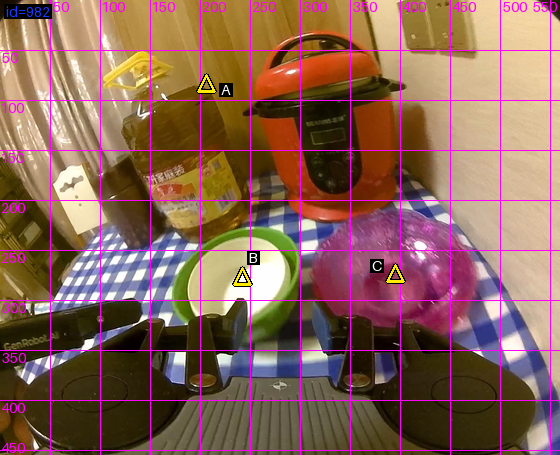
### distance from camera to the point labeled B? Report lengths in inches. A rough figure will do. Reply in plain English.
13 inches from the camera.

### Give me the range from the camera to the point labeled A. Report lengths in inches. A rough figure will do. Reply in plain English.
18 inches, roughly.

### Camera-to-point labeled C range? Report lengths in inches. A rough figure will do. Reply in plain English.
12 inches, roughly.

